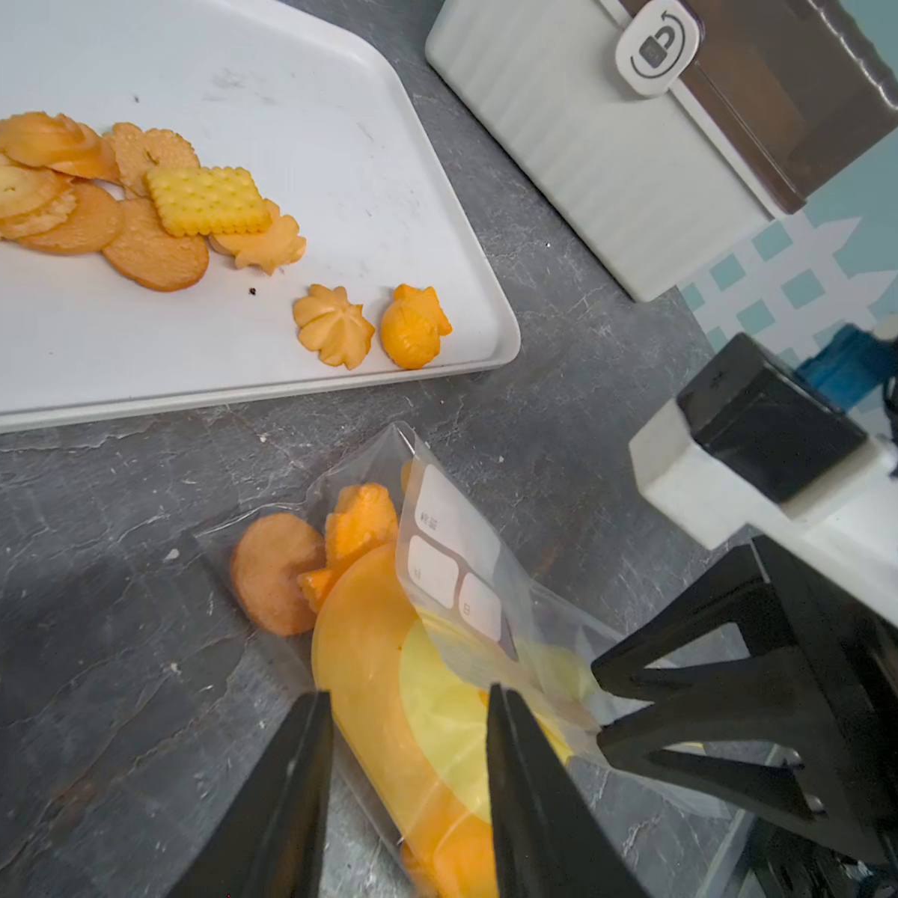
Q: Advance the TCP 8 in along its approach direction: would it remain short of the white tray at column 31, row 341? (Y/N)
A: N
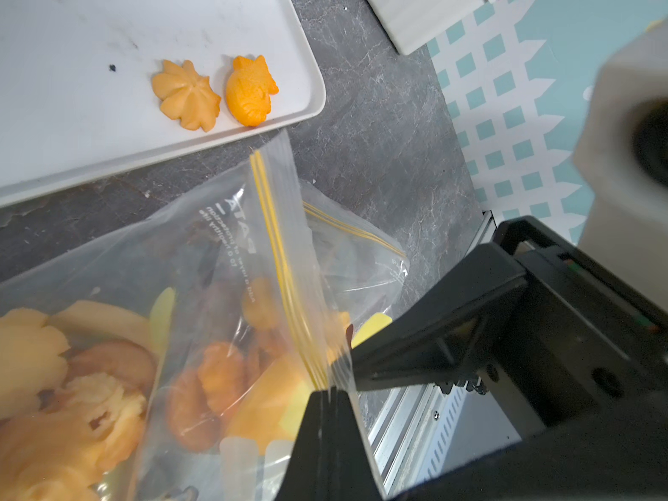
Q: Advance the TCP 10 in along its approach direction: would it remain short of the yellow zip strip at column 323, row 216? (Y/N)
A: N
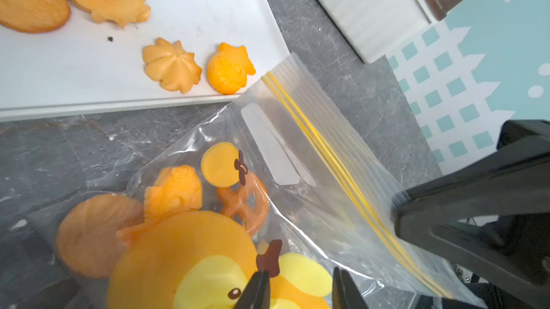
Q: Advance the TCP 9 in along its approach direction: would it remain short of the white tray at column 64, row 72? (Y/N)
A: N
